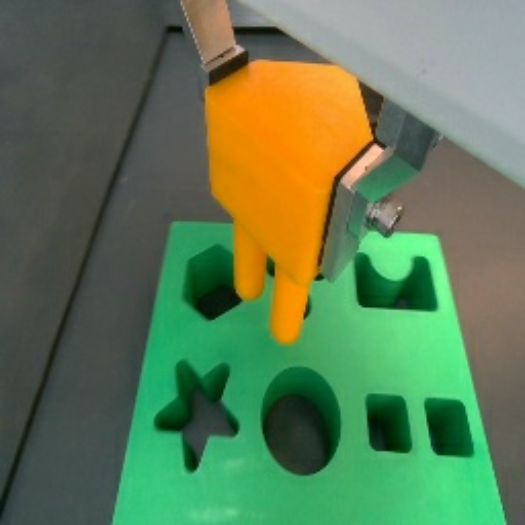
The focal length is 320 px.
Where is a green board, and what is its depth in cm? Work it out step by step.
Position in the image: (380, 355)
Opposite edges: (142, 374), (468, 374)
Apparent span = 468 - 142 = 326 px
Actual span ≈ 22.8 cm
Depth = focal length · actual span / apparent span = 320 · 22.8 / 326 = 22.4 cm
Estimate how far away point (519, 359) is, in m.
0.28
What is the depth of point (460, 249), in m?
0.33
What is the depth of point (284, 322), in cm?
17.7
